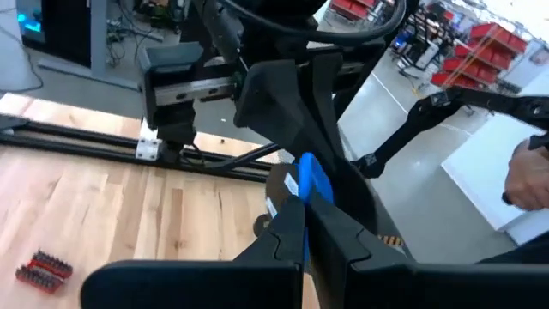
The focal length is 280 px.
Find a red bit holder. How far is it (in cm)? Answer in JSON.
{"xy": [39, 266], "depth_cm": 46.0}
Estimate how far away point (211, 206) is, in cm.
72.1
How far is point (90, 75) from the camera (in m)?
2.04
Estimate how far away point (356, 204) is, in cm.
16.1
